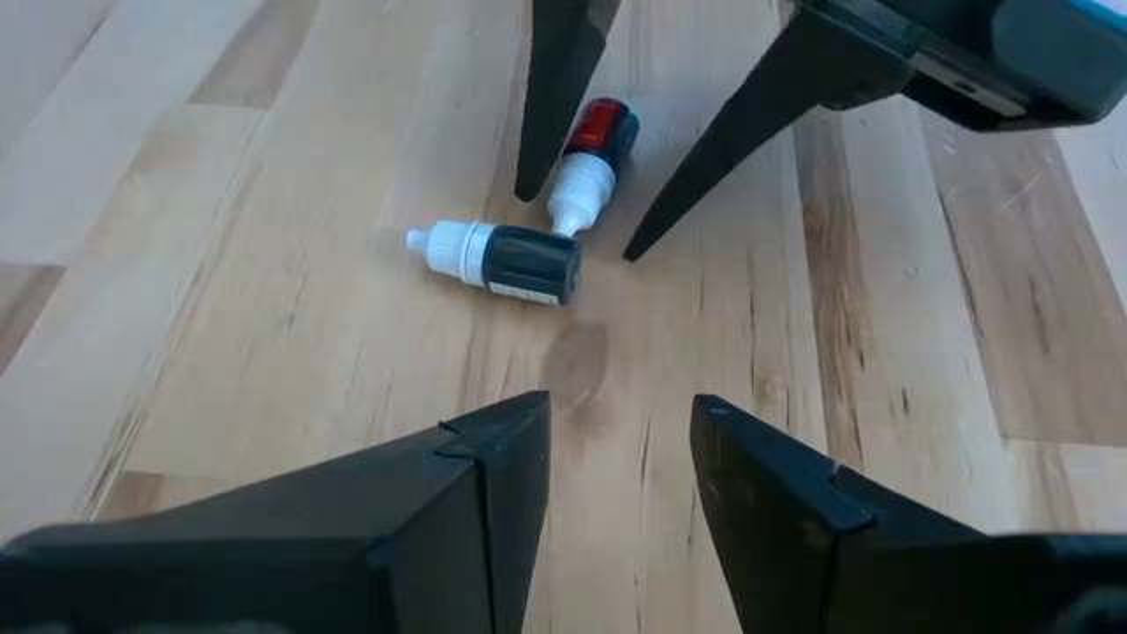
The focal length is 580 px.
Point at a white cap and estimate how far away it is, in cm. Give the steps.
Pixel: (585, 182)
Edge pixels: (554, 187), (605, 204)
Size in pixels = √((605 - 554)² + (204 - 187)²) = 54 px
Real size ≈ 1.5 cm
Depth = focal length × real size / size in pixels = 580 × 1.5 / 54 = 16.1 cm
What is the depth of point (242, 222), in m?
0.18
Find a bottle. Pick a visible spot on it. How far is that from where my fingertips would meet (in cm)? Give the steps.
Where the fingertips would meet: at (631, 418), depth ≈ 10.9 cm
Bottle: at (604, 138), depth ≈ 17.3 cm
Ahead = object depth - fingertip depth = 17.3 - 10.9 = 6.4 cm
Right of the fingertips ≈ -0.2 cm
Down from the fingertips ≈ -7.4 cm
Straight-line distance = √(ahead² + right² + down²) = √(6.4² + (-0.2)² + (-7.4)²) = 9.8 cm
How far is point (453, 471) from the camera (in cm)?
6.3
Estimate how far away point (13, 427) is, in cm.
14.6
